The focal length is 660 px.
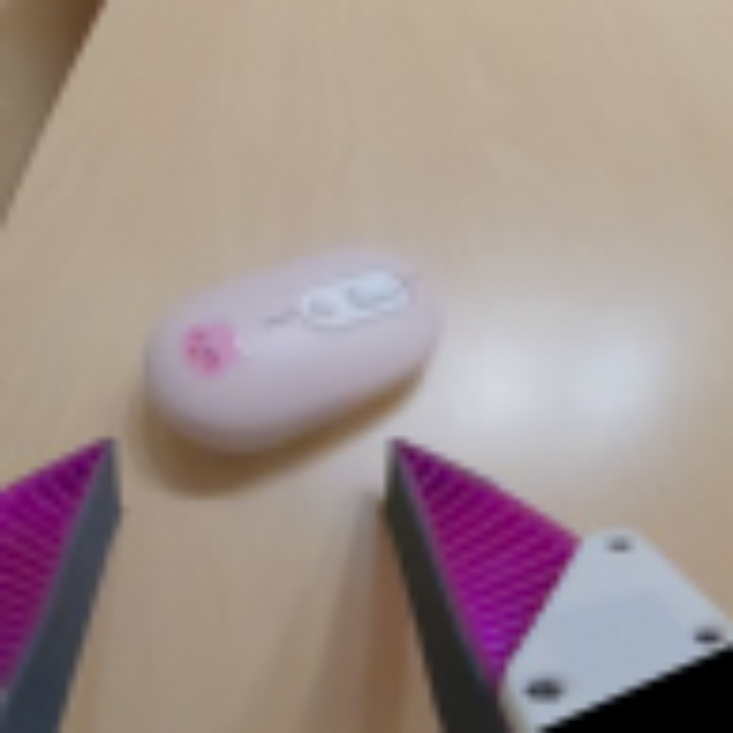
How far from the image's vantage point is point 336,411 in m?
0.219

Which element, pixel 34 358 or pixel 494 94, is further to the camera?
pixel 494 94

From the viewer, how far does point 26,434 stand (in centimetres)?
21.4

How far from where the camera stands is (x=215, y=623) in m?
0.191

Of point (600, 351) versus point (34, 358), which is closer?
point (34, 358)

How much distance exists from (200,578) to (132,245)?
5.61 inches

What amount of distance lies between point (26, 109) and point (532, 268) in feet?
1.398

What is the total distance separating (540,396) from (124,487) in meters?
0.149

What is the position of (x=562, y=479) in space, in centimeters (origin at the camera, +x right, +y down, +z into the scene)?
(7.0, 4.3, 22.5)

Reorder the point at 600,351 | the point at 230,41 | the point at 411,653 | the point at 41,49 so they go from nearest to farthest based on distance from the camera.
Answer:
1. the point at 411,653
2. the point at 600,351
3. the point at 230,41
4. the point at 41,49

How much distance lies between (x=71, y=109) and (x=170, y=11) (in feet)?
0.362

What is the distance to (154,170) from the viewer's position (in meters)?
0.285

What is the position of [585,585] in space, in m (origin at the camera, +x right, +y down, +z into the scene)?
(0.038, 0.039, 0.105)

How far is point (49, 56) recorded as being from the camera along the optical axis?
449 millimetres

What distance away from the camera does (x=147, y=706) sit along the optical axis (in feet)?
0.569

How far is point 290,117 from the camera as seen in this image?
0.310 metres

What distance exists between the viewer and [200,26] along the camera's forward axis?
351 mm

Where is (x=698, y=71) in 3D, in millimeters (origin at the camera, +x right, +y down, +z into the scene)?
(230, -173, 366)

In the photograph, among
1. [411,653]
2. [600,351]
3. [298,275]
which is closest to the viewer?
[411,653]

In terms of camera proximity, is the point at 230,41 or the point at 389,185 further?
the point at 230,41

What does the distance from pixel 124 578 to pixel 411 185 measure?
0.666 ft

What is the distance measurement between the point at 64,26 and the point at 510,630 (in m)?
0.534

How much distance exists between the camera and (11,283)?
0.804 feet
